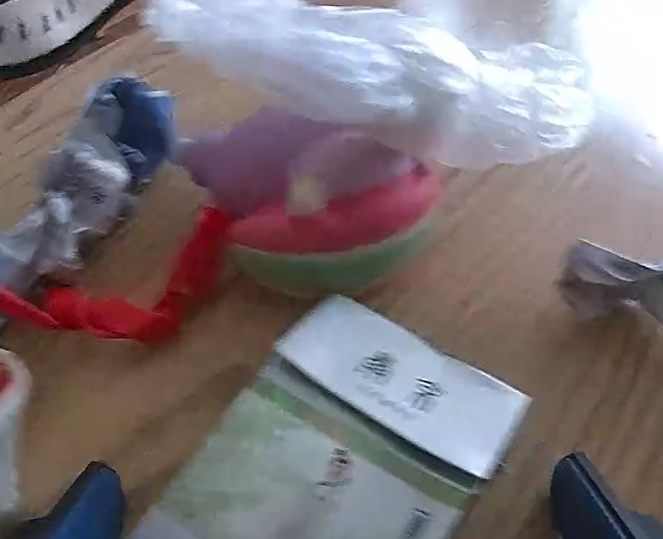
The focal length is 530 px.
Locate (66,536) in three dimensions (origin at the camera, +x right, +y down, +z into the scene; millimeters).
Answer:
(-49, 47, 78)

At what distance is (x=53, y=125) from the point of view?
0.727 feet

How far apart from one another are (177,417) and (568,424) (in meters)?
0.10

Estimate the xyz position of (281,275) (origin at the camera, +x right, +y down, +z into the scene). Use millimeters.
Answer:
(-13, 2, 133)

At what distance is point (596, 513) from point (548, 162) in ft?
0.48

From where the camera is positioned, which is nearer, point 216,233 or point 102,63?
point 216,233

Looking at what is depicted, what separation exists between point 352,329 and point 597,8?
0.36m

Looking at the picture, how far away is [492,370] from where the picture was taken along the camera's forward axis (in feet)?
0.44

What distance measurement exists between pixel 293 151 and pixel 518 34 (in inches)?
8.87

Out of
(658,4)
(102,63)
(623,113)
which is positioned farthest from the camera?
(658,4)

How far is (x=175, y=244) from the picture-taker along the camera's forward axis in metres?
0.17

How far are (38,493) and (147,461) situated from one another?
3.2 centimetres

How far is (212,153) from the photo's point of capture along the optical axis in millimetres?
135

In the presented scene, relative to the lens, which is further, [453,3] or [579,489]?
[453,3]

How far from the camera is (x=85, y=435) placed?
0.12 m

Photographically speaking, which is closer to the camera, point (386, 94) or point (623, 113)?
point (386, 94)

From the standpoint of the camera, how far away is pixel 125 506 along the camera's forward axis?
0.11 metres

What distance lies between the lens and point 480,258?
0.525 feet

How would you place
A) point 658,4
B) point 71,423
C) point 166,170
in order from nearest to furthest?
point 71,423 < point 166,170 < point 658,4

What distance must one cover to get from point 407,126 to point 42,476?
125mm

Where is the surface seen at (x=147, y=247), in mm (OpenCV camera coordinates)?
(-60, -8, 165)

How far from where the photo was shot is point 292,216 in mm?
126

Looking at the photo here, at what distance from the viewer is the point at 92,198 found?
156 mm
